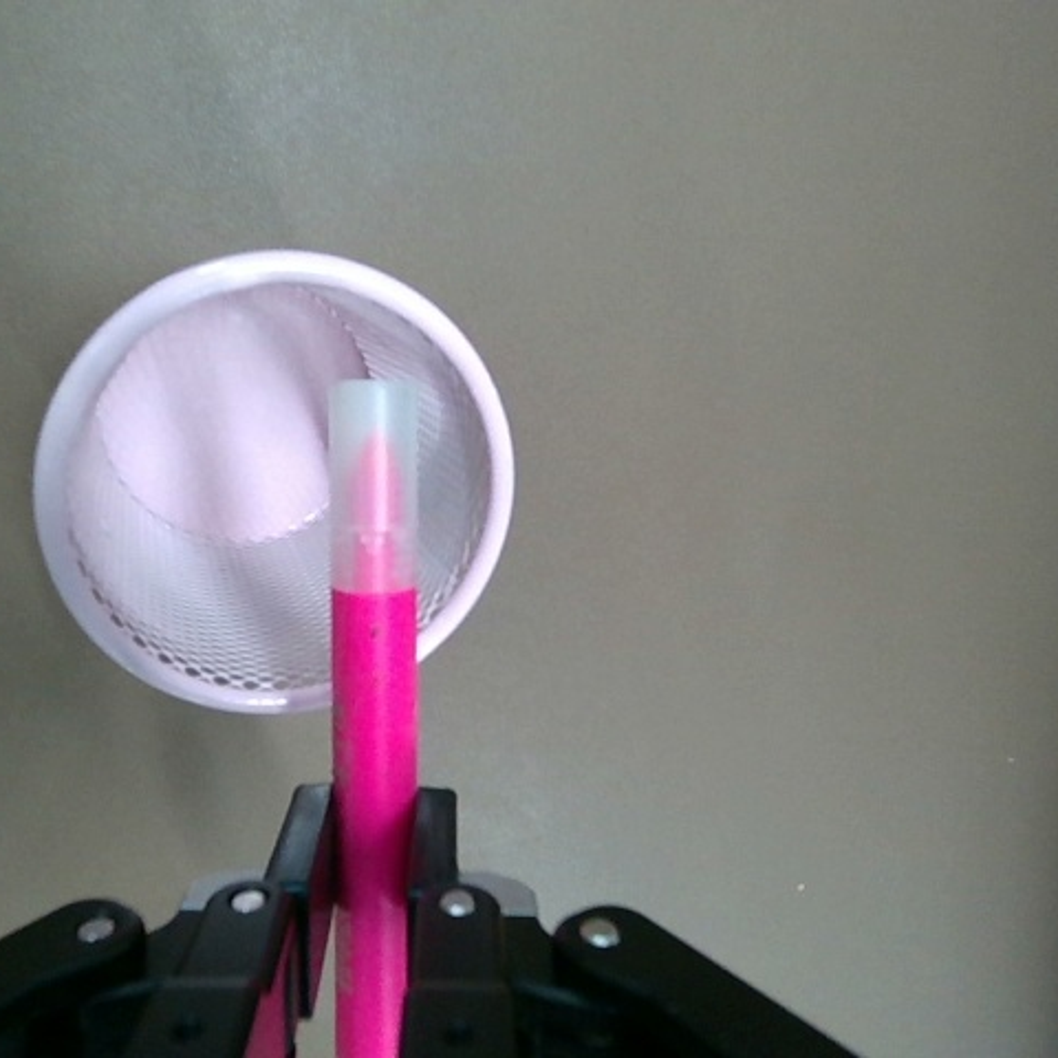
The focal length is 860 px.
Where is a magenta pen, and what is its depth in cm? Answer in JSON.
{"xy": [373, 413], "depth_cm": 14.3}
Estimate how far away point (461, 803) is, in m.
0.319
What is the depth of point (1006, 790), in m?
0.437
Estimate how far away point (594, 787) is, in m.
0.340
